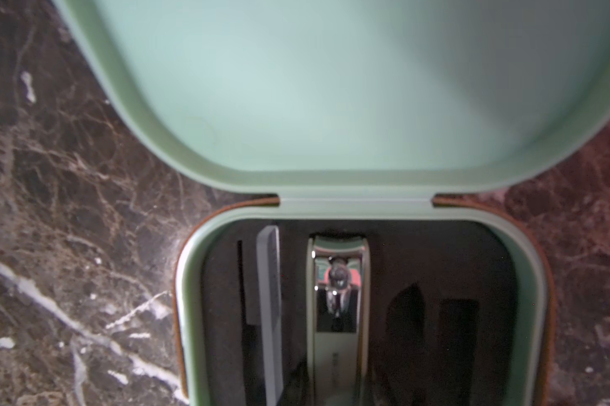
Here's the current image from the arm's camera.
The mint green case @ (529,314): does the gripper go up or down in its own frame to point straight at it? Move the gripper up.
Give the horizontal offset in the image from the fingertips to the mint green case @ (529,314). It's 6.3 cm to the right.
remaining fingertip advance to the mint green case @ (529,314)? About 0.7 cm.
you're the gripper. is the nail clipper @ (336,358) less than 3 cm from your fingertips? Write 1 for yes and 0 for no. 1
